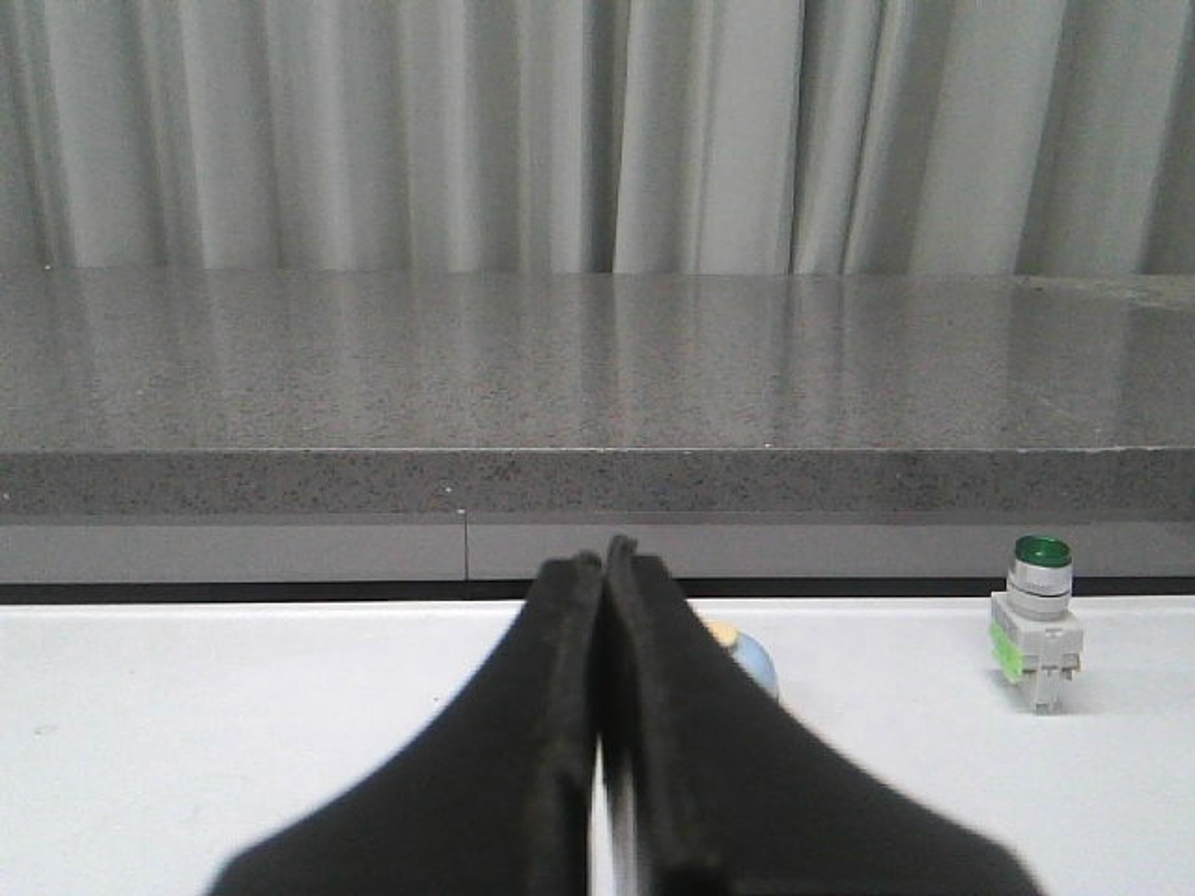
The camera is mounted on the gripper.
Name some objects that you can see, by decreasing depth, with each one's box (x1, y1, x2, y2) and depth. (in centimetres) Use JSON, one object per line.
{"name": "gray curtain", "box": [0, 0, 1195, 276], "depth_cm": 107.9}
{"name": "light blue round object", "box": [730, 631, 779, 698], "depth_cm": 44.1}
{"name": "clear bottle with green cap", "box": [990, 534, 1083, 713], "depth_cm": 43.8}

